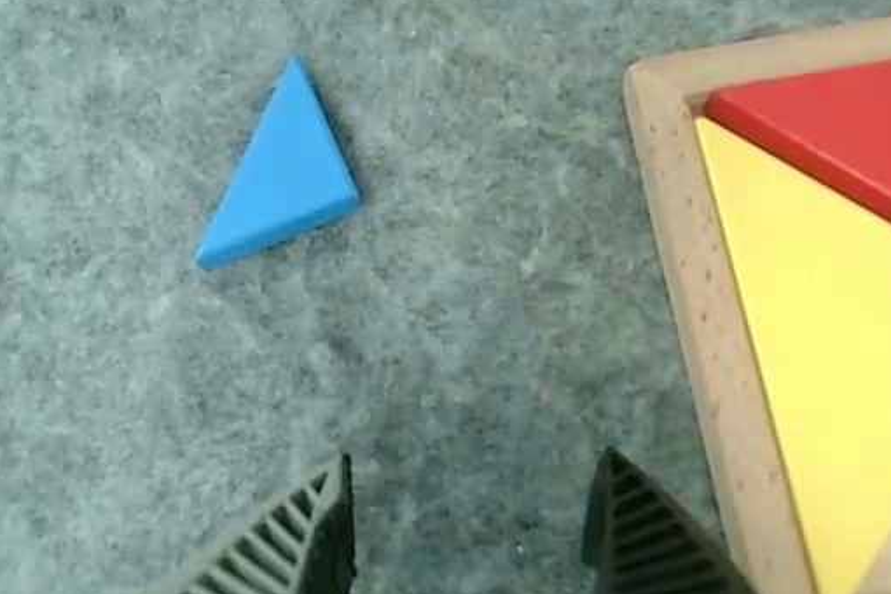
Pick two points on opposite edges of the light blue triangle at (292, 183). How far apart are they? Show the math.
Real size ≈ 2.4 cm
Endpoints: (241, 159), (352, 211)
Size in the image = √((352 - 241)² + (211 - 159)²) = 123 px
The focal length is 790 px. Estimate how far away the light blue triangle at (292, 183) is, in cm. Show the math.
Distance = focal length · real size / size in the image = 790 · 2.4 / 123 = 15.4 cm
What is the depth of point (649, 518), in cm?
10.9
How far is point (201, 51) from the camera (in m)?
0.163
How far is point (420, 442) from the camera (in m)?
0.146
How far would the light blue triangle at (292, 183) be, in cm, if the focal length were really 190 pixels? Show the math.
Distance = focal length · real size / size in the image = 190 · 2.4 / 123 = 3.7 cm
